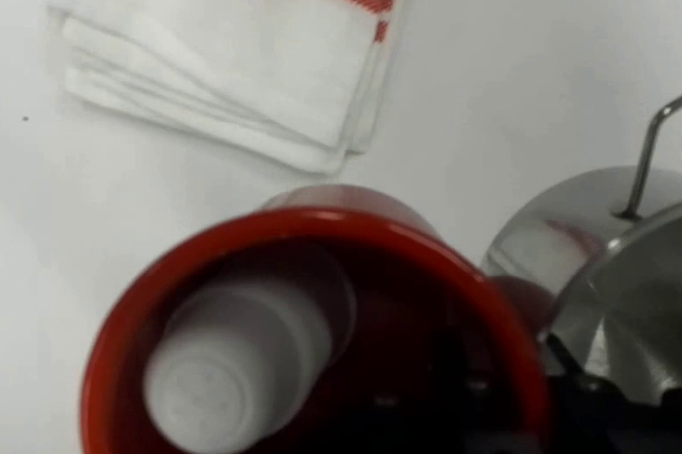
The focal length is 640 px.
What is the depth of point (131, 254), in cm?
36.4
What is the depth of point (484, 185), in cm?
34.9
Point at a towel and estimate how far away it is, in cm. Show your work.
Position in the image: (250, 57)
Endpoints: (65, 73), (385, 73)
Size in pixels = 385 - 65 = 320 px
Actual size ≈ 15.6 cm
Depth = focal length × actual size / size in pixels = 640 × 15.6 / 320 = 31.2 cm
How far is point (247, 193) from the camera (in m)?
0.351
